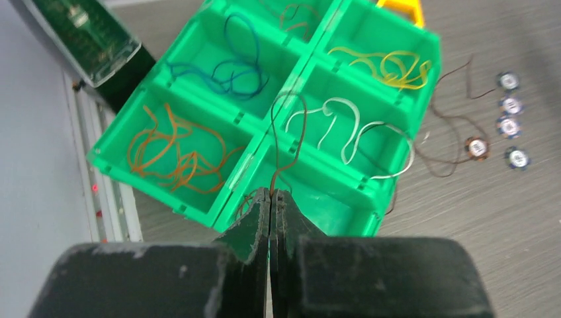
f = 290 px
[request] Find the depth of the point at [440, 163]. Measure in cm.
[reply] 43.2 cm or so.
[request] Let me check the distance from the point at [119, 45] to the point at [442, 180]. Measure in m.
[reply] Roughly 0.472 m in a straight line.
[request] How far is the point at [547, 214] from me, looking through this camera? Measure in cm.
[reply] 43.3 cm.
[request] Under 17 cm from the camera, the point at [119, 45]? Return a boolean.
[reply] False
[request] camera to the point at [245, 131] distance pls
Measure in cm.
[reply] Depth: 32.7 cm.
